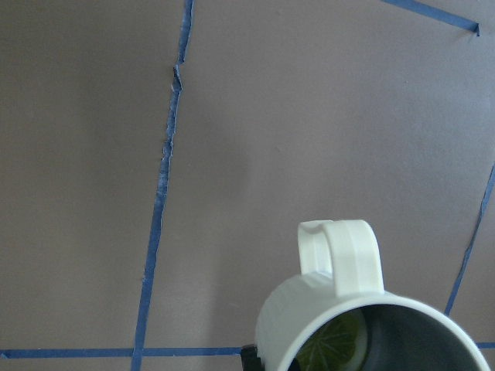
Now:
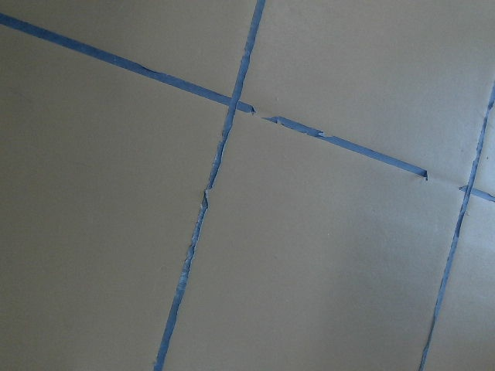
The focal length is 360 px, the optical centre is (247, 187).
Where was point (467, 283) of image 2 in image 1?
out of view
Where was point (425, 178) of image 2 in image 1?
[476, 33]
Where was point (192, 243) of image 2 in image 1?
[168, 137]
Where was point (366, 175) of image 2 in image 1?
[394, 34]
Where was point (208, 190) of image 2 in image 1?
[179, 65]
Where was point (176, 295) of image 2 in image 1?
[157, 201]
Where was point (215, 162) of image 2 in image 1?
[183, 26]
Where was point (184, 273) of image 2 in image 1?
[163, 174]
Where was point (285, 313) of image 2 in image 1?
[294, 216]
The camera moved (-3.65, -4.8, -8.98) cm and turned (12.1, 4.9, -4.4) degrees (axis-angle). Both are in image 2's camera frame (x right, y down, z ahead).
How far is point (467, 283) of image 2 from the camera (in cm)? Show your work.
Match in image 1: out of view, so can't triangulate
Depth by eye ≈ 56.7 cm
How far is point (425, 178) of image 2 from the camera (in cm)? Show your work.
Match in image 1: (476, 33)
Lens distortion: small
With the camera's turn undone = (476, 33) rotated by (-12.1, -4.9, 4.4) degrees = (431, 136)
Parallax in y = 136 - 178 = -42 px
Pixels from centre = 136 - 187 = -51 px
Depth = (focal length * move down - pixels from centre * move ahead) / parallax = (360 * (-4.8) - (-51) * (-8.98)) / (-42) = (-1728 - 457.98) / (-42) = -2185.98 / (-42) = 52.0 cm
